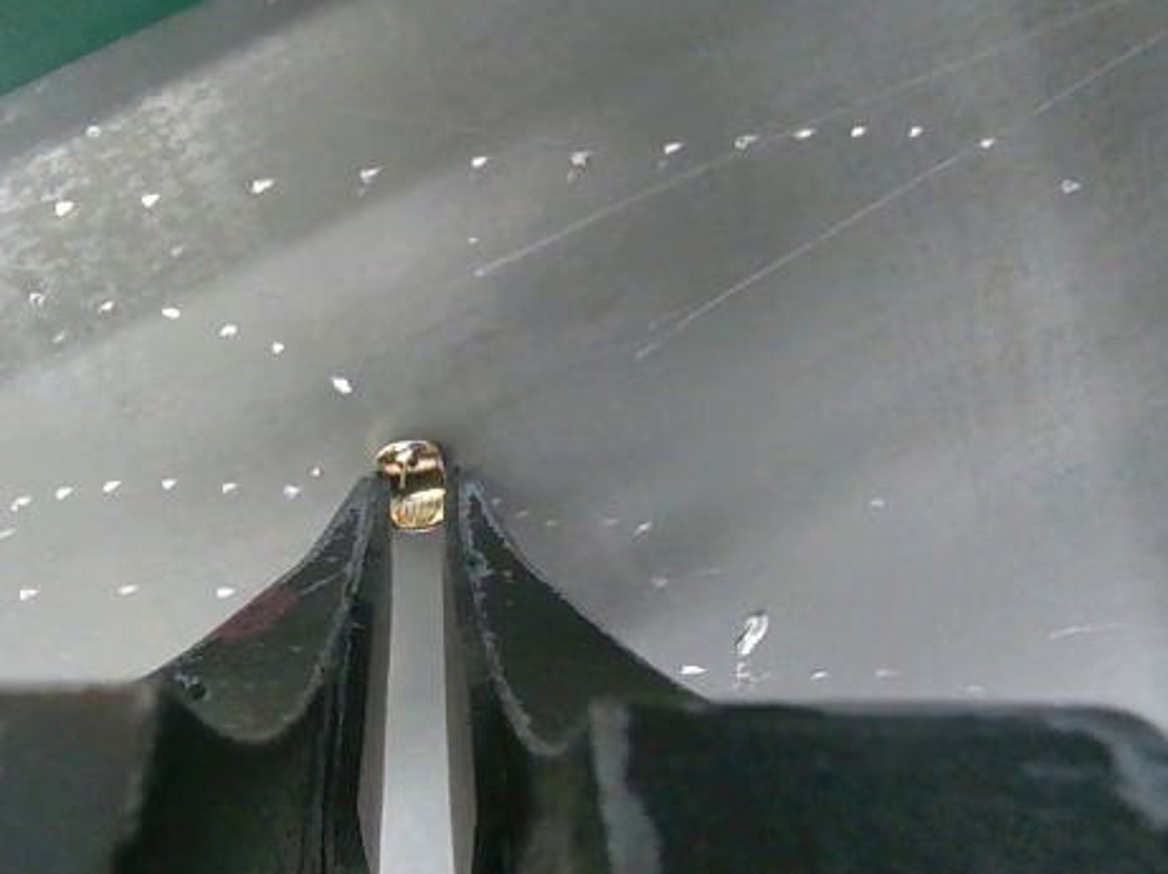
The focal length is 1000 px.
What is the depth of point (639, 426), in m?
0.15
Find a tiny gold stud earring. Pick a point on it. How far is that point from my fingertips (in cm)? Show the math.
Where the fingertips would meet: at (420, 503), depth ≈ 14.9 cm
Tiny gold stud earring: at (414, 467), depth ≈ 14.9 cm
Ahead = object depth - fingertip depth = 14.9 - 14.9 = 0.0 cm
Right of the fingertips ≈ -0.1 cm
Down from the fingertips ≈ -0.5 cm
Total distance = √(ahead² + right² + down²) = √(0.0² + (-0.1)² + (-0.5)²) = 0.5 cm
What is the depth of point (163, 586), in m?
0.15
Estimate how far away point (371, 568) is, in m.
0.11
